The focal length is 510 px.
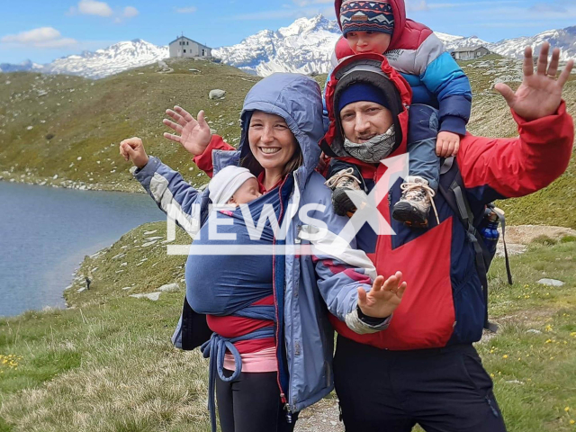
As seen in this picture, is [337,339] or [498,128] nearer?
[337,339]

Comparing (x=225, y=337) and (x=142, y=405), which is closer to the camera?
(x=225, y=337)

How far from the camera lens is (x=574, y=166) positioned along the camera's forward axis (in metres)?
24.3

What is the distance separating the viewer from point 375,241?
3.08m

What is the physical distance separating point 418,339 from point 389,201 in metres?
0.82

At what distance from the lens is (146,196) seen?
4897 centimetres

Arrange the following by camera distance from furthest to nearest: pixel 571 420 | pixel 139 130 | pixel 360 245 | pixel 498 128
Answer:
1. pixel 139 130
2. pixel 498 128
3. pixel 571 420
4. pixel 360 245

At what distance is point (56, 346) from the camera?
9258 millimetres

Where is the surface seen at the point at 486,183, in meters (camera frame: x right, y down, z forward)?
(1.09, -0.18, 2.81)

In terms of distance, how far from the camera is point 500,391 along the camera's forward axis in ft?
18.8

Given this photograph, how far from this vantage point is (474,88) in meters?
54.2

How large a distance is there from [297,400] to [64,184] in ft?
203

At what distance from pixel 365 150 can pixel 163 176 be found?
1.72m

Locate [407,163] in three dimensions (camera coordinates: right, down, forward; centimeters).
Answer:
(70, -31, 301)

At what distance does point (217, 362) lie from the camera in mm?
3293

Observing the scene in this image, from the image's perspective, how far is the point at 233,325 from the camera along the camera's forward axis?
325 centimetres

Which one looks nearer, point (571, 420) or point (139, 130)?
point (571, 420)

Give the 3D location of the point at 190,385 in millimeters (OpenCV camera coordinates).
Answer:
(-1222, 2124, 6387)

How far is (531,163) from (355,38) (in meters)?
1.57

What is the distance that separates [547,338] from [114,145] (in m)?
66.6

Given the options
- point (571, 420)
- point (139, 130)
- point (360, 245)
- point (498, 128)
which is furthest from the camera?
point (139, 130)

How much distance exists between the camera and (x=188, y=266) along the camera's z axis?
3.36 metres

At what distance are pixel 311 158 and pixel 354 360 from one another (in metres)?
1.30
